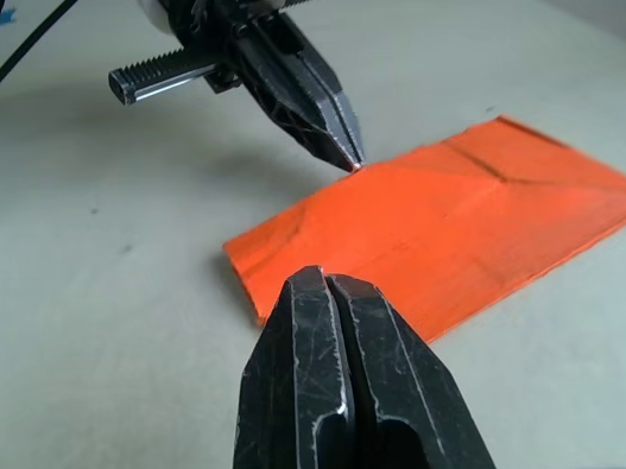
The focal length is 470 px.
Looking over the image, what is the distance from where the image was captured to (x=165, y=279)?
18.2cm

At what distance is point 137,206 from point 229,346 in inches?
3.74

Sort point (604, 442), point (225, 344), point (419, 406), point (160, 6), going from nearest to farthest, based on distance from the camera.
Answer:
point (419, 406) < point (604, 442) < point (225, 344) < point (160, 6)

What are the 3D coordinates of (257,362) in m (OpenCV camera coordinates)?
(-0.009, 0.020, 0.071)

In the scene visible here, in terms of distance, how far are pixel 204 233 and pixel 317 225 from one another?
0.050m

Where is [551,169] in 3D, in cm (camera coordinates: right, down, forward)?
(9.4, -2.6, 18.6)

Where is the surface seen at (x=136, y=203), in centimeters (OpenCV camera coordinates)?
(-8.3, -1.5, 21.7)

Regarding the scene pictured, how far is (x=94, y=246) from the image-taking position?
0.657ft

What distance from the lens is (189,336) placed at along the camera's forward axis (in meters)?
0.162

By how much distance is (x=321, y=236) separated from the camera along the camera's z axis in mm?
178

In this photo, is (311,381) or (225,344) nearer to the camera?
(311,381)

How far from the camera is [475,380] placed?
5.25 inches

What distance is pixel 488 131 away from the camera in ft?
0.682

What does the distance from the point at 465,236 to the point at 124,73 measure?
0.141 metres

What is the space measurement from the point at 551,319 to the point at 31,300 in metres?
0.190

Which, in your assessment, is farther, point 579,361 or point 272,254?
point 272,254

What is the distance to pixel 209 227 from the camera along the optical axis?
0.199m

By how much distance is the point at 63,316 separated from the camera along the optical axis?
175 millimetres

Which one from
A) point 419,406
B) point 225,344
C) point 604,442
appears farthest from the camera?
point 225,344

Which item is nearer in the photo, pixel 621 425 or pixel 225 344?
pixel 621 425

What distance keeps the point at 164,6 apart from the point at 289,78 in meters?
0.064

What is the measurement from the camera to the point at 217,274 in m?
0.180

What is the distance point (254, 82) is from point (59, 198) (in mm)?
117
